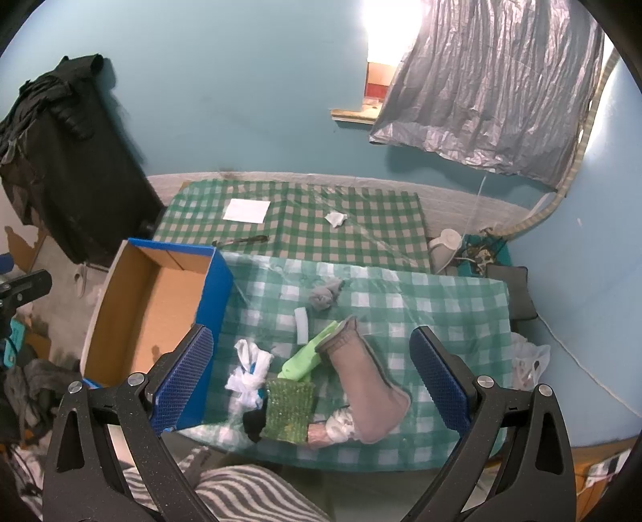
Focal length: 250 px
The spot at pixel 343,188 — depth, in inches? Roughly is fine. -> around 41 in
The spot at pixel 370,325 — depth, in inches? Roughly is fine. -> around 17 in
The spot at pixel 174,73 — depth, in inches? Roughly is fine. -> around 24 in
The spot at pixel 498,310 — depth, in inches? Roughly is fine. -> around 16 in
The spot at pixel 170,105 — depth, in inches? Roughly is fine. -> around 29 in
